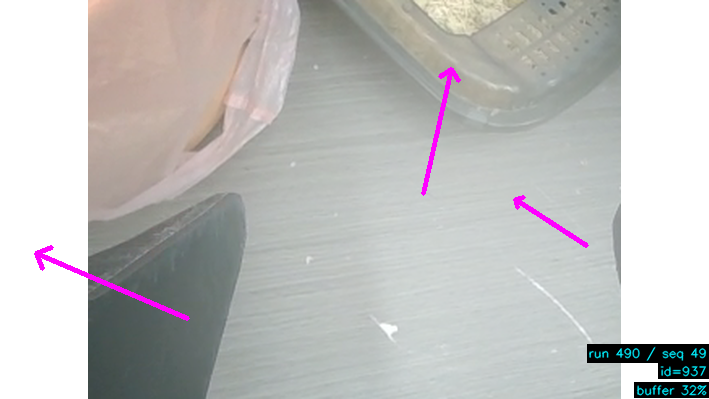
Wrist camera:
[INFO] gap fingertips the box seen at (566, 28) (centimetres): 29.4
